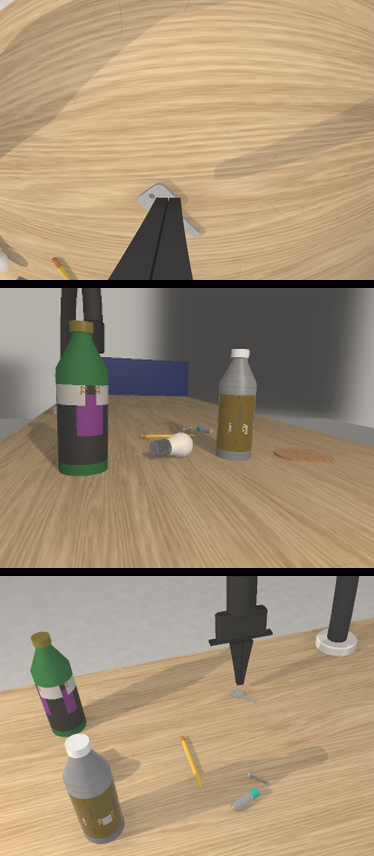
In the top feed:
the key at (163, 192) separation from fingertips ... 1.5 cm
